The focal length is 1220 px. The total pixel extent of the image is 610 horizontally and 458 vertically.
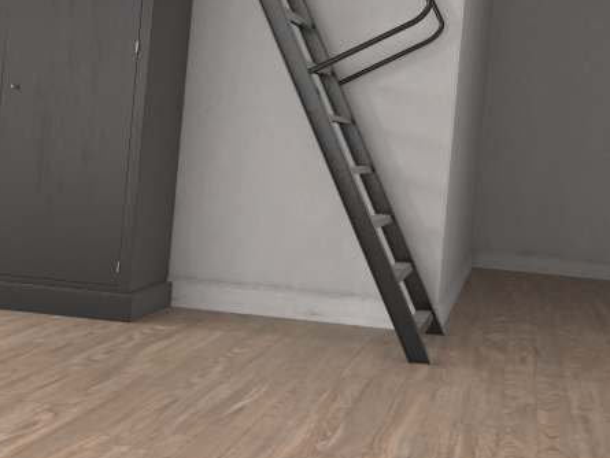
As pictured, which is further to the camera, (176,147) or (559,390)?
(176,147)

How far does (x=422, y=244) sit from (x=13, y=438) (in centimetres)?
280

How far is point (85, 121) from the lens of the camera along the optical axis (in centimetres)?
537

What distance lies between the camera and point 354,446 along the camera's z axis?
11.4ft

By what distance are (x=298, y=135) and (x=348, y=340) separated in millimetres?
1079

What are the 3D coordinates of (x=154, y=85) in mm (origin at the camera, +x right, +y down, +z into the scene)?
(-663, -635, 5415)

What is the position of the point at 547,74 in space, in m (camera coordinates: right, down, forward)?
(1.84, -1.17, 9.07)

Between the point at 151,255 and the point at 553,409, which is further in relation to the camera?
the point at 151,255

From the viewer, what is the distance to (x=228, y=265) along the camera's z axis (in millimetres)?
5916

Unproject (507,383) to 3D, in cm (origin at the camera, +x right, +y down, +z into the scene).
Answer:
(77, 59, 461)

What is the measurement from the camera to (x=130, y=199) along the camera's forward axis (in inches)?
211

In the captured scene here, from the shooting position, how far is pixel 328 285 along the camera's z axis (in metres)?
5.83

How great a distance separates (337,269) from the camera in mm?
5823

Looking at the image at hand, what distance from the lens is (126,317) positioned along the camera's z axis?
211 inches

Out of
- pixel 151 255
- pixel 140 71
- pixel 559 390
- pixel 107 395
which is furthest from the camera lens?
pixel 151 255

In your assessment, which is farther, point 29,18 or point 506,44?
point 506,44

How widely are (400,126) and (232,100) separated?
82cm

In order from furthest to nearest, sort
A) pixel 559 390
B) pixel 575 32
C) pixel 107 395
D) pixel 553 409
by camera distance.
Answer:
pixel 575 32 → pixel 559 390 → pixel 553 409 → pixel 107 395

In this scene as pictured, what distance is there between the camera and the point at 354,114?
5767 millimetres

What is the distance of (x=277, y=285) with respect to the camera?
231 inches

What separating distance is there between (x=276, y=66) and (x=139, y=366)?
1942 mm

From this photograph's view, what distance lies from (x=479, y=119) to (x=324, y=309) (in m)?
3.12

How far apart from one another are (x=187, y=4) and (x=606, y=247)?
4.51 meters
